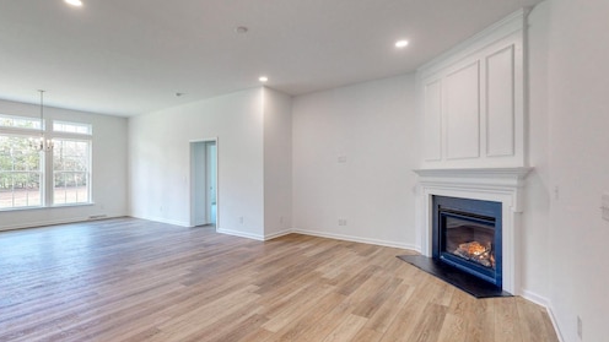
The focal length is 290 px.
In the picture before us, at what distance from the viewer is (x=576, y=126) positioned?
6.72ft

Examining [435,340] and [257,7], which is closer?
[435,340]

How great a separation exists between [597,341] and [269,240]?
4.20 metres

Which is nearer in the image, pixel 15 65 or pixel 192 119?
pixel 15 65

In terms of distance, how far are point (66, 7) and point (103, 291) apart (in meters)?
2.87

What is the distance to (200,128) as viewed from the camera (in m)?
6.15

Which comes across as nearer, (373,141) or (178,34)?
(178,34)

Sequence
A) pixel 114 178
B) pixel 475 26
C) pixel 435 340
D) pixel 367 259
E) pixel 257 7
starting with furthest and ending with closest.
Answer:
pixel 114 178 → pixel 367 259 → pixel 475 26 → pixel 257 7 → pixel 435 340

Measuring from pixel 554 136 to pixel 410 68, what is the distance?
7.67ft

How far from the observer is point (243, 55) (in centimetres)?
382

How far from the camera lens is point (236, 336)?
2.18 meters

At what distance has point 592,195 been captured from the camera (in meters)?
1.77

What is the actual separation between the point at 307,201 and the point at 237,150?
68.0 inches

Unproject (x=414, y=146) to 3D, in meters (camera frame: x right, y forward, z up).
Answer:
(1.68, 4.69, 0.39)

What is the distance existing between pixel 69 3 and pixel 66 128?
5769mm

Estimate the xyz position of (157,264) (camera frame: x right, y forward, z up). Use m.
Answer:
(-2.05, 3.78, -1.29)

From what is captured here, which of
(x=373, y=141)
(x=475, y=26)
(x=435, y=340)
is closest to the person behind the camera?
(x=435, y=340)

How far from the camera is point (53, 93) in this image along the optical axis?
5280 millimetres

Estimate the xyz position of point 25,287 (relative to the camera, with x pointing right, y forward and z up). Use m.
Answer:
(-3.11, 2.89, -1.29)

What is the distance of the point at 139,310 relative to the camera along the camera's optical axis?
2.50m

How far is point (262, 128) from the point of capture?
5.24m

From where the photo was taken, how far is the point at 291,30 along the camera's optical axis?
3.19 metres

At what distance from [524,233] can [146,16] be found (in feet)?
14.4
